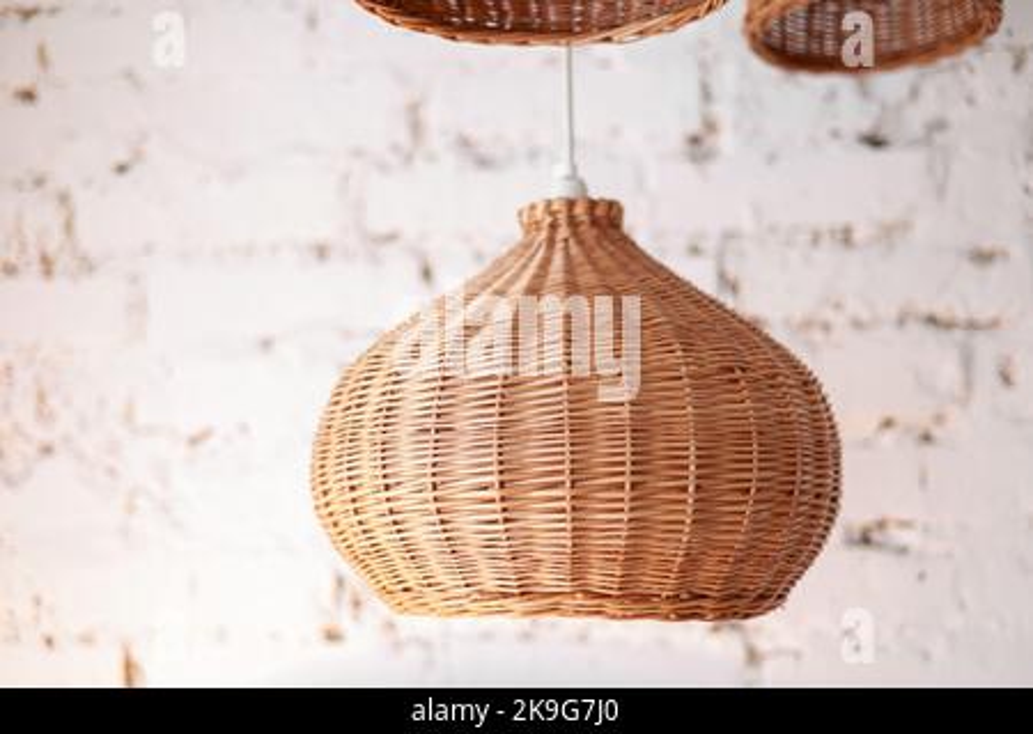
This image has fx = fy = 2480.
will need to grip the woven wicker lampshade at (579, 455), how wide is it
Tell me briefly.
Measured across, the woven wicker lampshade at (579, 455) comes to 0.38 m.

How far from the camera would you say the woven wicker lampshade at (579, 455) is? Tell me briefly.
The z-distance from the camera to the woven wicker lampshade at (579, 455) is 1.77 m.

